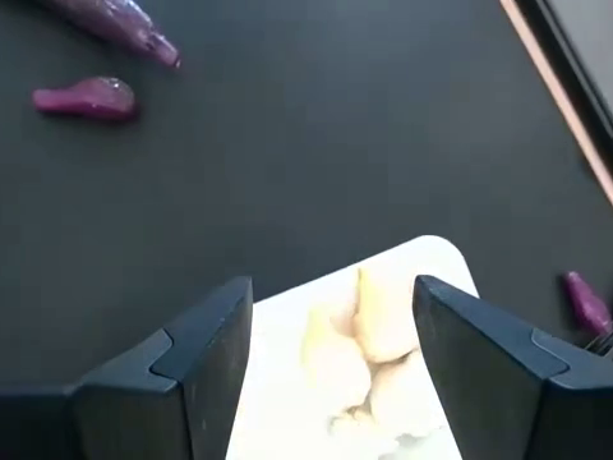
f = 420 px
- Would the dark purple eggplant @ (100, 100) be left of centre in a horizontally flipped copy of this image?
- no
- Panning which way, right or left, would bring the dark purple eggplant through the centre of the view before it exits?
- left
